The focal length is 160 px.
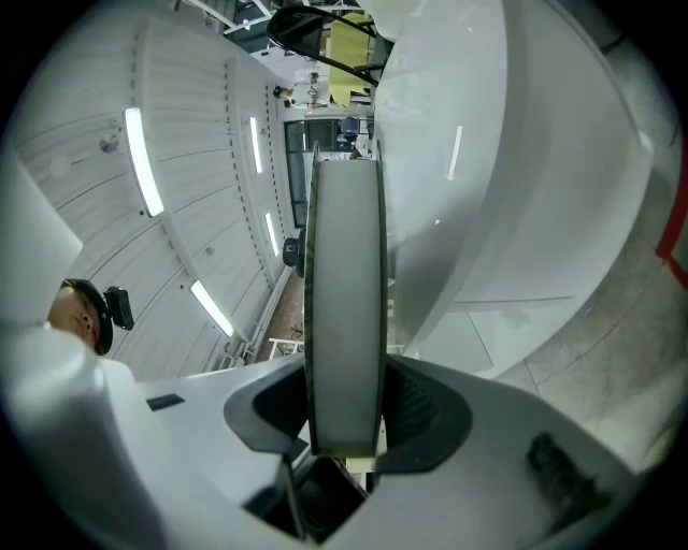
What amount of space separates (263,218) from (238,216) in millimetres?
1011

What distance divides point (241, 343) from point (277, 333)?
916mm

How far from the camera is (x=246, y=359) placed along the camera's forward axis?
3000 millimetres

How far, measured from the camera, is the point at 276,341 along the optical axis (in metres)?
2.922

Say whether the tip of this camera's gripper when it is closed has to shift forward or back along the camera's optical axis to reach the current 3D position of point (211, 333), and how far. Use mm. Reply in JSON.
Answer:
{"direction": "forward", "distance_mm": 2231}

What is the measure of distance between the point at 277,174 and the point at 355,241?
547.3 cm

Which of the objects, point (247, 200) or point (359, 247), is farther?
point (247, 200)

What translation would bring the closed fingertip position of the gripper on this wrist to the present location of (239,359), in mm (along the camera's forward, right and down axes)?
(2557, -2165, 1604)

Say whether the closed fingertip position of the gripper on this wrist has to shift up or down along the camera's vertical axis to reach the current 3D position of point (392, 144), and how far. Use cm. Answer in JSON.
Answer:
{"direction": "up", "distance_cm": 26.0}

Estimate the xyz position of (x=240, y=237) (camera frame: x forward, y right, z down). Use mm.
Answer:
(3187, -2416, -857)

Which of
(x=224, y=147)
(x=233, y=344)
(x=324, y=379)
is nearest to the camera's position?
(x=324, y=379)

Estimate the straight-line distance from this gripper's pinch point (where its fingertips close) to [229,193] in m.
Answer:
3.857

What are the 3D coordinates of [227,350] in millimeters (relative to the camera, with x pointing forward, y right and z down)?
(2442, -2243, 1384)

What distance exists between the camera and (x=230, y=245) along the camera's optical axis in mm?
2896

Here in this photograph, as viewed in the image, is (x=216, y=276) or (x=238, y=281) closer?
(x=216, y=276)

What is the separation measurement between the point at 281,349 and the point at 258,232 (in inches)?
110.33

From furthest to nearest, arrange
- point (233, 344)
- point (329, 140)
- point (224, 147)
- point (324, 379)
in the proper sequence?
point (329, 140)
point (233, 344)
point (224, 147)
point (324, 379)

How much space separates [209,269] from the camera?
2346 millimetres

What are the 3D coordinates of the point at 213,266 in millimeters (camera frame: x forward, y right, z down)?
(2453, -2457, -169)

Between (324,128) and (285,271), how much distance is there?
443.7 centimetres

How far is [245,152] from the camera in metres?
2.695

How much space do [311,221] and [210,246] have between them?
333.9cm

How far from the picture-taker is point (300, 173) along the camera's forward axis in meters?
4.330

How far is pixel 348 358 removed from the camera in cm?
7.8

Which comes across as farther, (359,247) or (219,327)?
(219,327)

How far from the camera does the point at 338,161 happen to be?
92 millimetres

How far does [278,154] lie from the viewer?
148.83 inches
